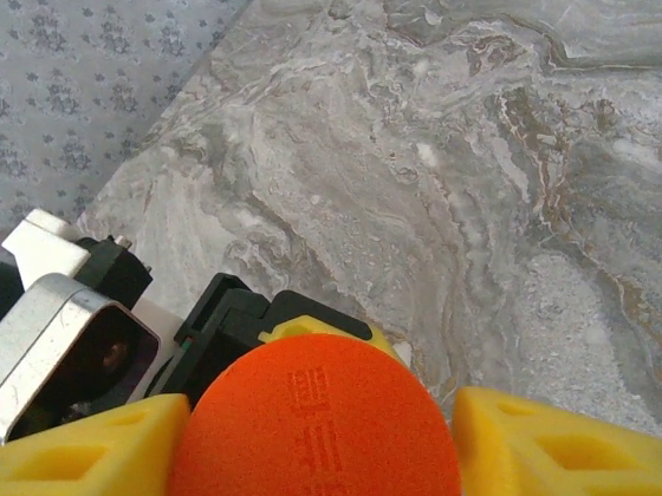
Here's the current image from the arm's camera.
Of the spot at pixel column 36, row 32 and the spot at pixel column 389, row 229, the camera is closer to the spot at pixel column 389, row 229.
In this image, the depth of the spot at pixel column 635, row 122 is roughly 0.340 m.
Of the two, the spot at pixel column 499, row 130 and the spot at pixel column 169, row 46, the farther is the spot at pixel column 169, row 46.
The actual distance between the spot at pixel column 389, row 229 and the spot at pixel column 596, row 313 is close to 0.166 m.
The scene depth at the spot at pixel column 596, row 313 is 0.298 m.
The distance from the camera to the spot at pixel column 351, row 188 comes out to 0.440 m.
